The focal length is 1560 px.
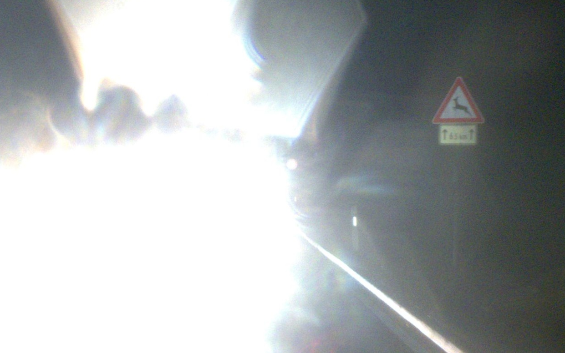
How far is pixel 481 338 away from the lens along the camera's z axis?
14.6 metres

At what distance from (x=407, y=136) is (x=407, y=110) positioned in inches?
16.1

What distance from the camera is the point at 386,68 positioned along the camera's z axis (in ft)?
80.5

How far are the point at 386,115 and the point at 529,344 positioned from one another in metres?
9.27

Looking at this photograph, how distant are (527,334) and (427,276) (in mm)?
8294

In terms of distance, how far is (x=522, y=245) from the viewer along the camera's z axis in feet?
78.8

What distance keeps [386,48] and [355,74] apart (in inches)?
24.6

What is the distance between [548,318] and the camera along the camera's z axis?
53.8 feet

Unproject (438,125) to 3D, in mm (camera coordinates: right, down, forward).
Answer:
(2434, -785, 24460)

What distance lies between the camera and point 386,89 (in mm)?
24511

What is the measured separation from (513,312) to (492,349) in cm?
352

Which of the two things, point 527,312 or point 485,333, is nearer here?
point 485,333

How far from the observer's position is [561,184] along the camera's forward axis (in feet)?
86.9

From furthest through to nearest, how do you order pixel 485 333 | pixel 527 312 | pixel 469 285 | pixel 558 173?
pixel 558 173 > pixel 469 285 > pixel 527 312 > pixel 485 333

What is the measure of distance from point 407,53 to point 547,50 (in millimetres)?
6135

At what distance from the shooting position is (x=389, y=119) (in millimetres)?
24598

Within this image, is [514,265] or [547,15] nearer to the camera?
[514,265]

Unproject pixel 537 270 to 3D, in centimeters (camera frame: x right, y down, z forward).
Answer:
(341, 126, 2093)

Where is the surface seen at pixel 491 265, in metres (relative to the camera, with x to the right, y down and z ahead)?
(3.19, 1.35, 23.86)

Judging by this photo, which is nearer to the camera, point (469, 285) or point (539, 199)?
point (469, 285)

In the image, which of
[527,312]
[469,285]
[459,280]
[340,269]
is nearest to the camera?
[527,312]

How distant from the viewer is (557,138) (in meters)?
29.9

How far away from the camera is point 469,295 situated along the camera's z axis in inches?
816
